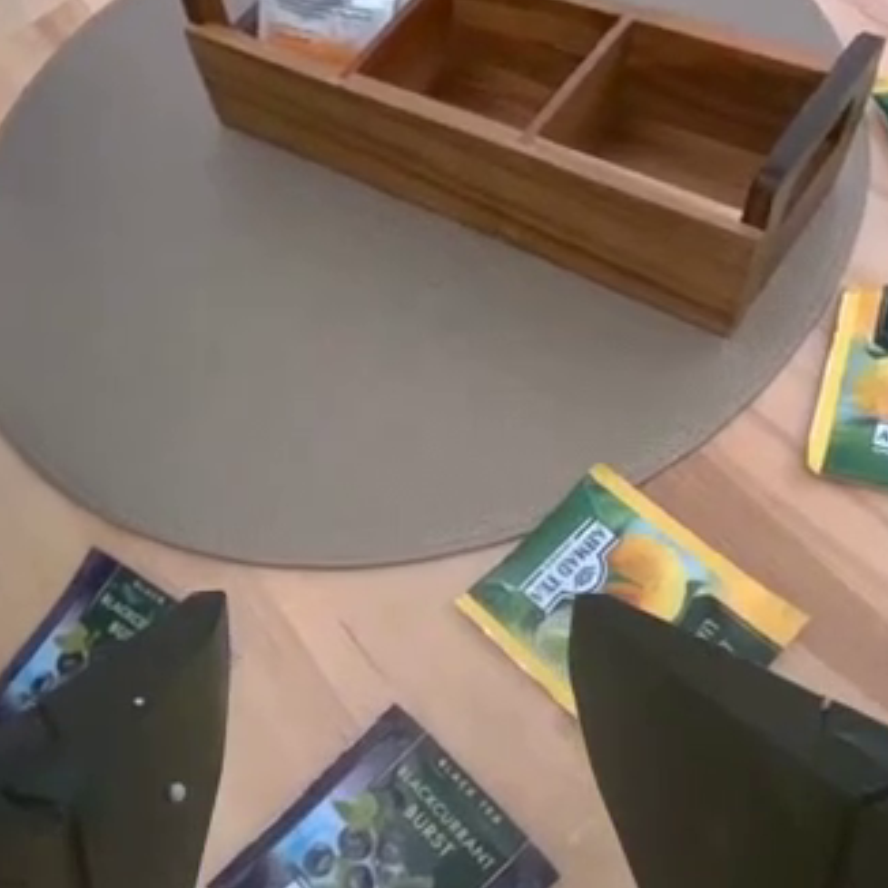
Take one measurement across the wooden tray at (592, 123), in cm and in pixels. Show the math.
Actual size ≈ 24.6 cm
Edges: (211, 100), (828, 188)
Apparent size = √((828 − 211)² + (188 − 100)²) = 623 px
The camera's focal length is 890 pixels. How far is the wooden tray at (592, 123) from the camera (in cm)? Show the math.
Distance = focal length × actual size / apparent size = 890 × 24.6 / 623 = 35.1 cm
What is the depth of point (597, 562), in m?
0.270
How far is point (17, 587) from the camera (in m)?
0.316
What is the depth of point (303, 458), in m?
0.312
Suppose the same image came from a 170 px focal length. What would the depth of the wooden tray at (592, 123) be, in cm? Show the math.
Distance = focal length × actual size / apparent size = 170 × 24.6 / 623 = 6.7 cm
